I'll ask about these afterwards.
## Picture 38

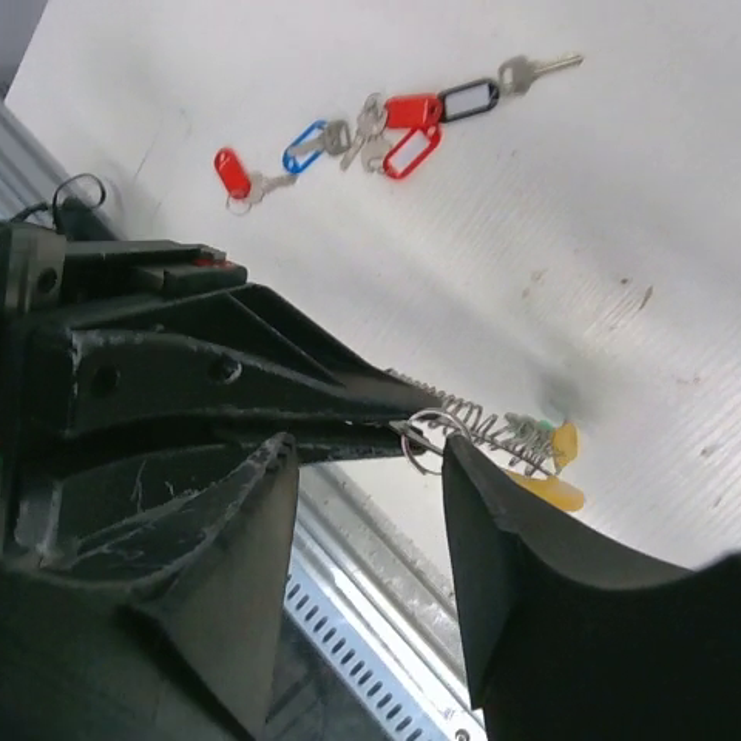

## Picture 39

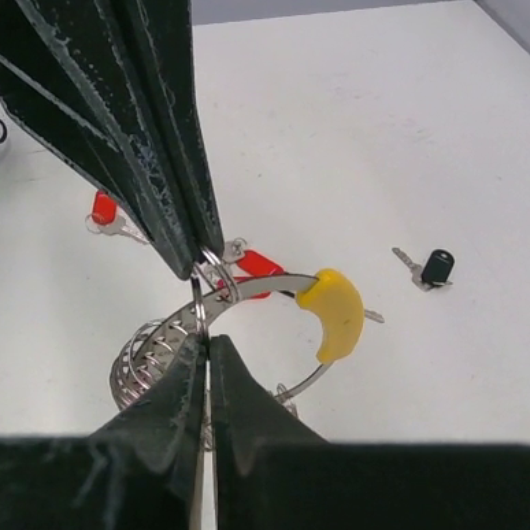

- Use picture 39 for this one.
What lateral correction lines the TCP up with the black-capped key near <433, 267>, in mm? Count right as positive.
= +200
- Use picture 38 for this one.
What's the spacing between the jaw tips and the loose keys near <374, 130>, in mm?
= 345
